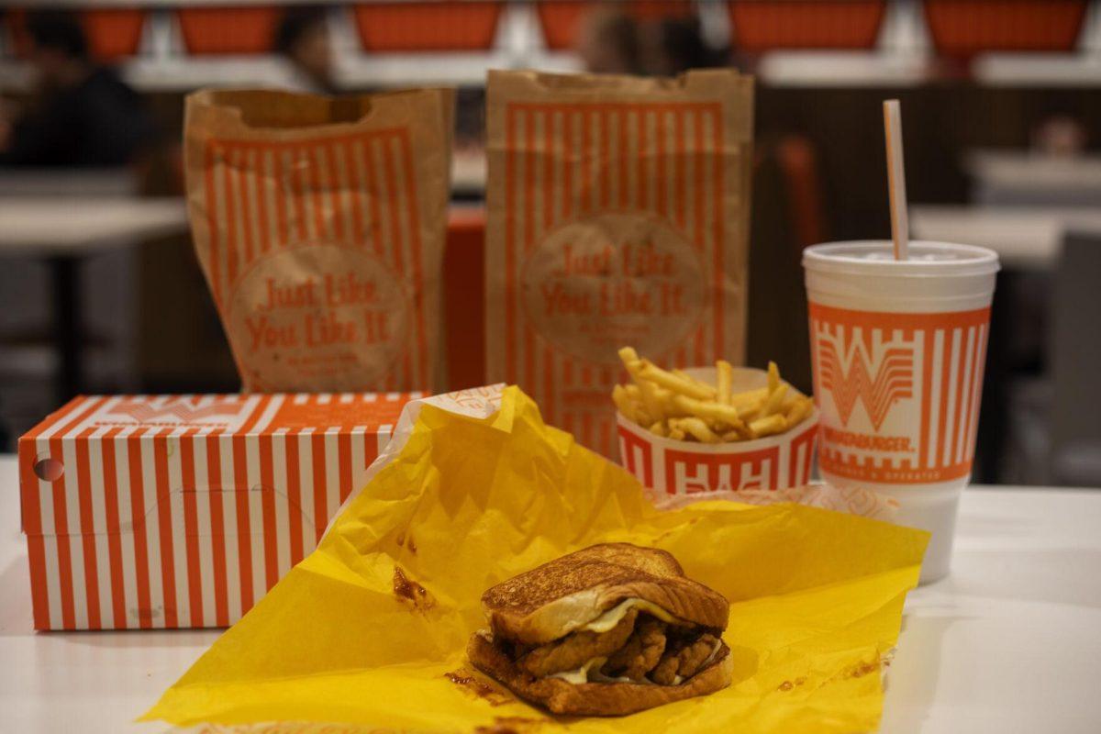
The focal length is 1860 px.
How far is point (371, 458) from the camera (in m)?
1.001
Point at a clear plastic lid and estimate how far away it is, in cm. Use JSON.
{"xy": [908, 266], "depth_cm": 101.7}
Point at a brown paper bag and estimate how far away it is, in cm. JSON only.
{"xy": [615, 231], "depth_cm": 119.0}
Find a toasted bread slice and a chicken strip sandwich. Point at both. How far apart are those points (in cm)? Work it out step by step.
Toasted bread slice: pixel (594, 691), depth ~ 87.2 cm
Chicken strip sandwich: pixel (604, 633), depth ~ 88.0 cm
Difference across the image ~ 2.6 cm
Depth difference = 88.0 - 87.2 = 0.8 cm
Straight-line distance = sqrt(difference across the image**2 + depth difference**2) = sqrt(2.6**2 + 0.8**2) = 2.7 cm
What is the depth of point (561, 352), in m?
1.200
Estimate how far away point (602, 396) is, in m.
1.205
